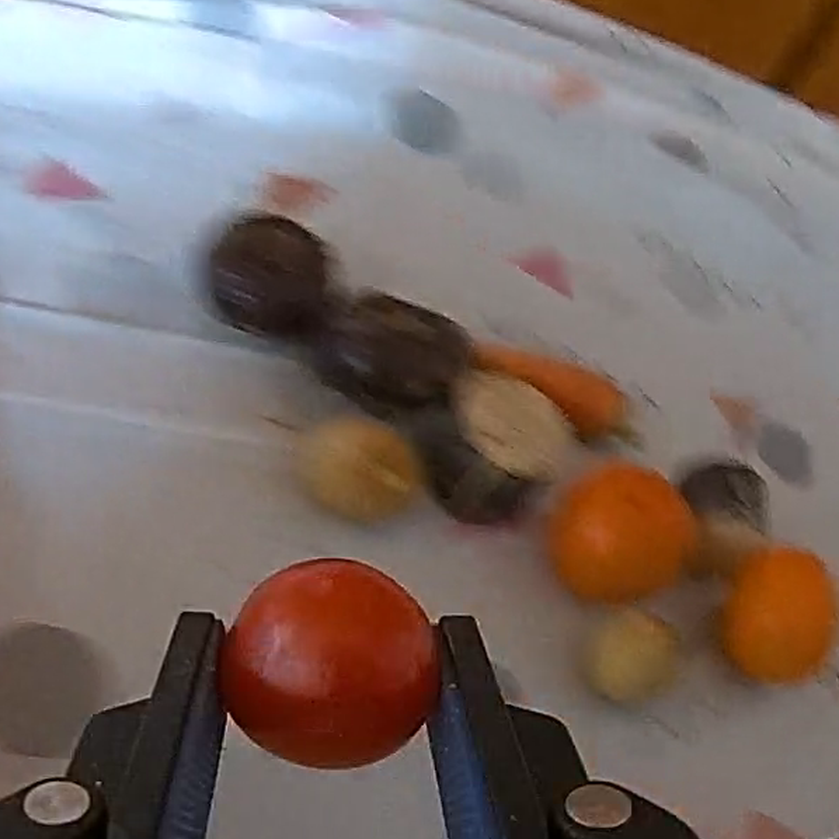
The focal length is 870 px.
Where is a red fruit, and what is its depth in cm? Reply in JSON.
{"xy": [331, 653], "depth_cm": 10.3}
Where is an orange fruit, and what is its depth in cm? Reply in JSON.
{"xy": [620, 533], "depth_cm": 21.1}
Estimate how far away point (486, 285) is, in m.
0.30
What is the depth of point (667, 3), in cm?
44.0
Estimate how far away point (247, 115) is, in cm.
31.9
